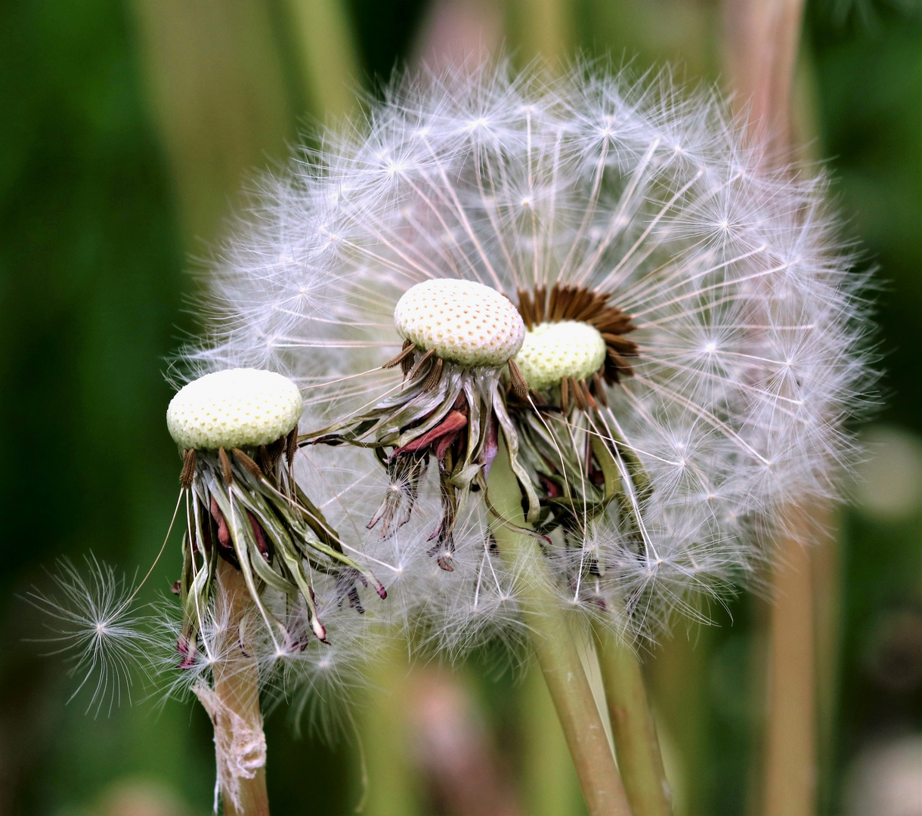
- For point (14, 460) and the dandelion stem @ (632, 727), which is farther from the camera? Format: JSON
- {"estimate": "point (14, 460)"}
- For the dandelion seed @ (94, 629) and the tan plant stem @ (790, 684), which is farther from the camera? Format: JSON
- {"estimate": "tan plant stem"}
- For point (870, 595) and point (793, 192), which is farther from the camera? Format: JSON
- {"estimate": "point (870, 595)"}
- Find the distance between point (68, 300) and the camera. I need it in m. Format: JSON
- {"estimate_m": 0.117}
- Can you estimate how far the dandelion seed @ (94, 629) is from the tan plant stem @ (790, 684), in m? Format: JSON
- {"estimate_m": 0.058}
